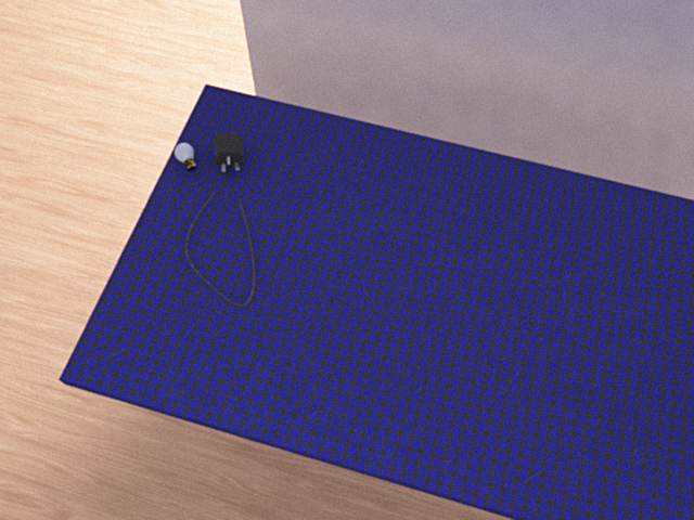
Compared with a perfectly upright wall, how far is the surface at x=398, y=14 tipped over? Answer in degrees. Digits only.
0

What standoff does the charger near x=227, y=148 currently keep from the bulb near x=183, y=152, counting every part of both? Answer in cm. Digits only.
3.3

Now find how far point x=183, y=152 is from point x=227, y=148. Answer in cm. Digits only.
7.6

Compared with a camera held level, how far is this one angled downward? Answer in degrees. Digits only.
64

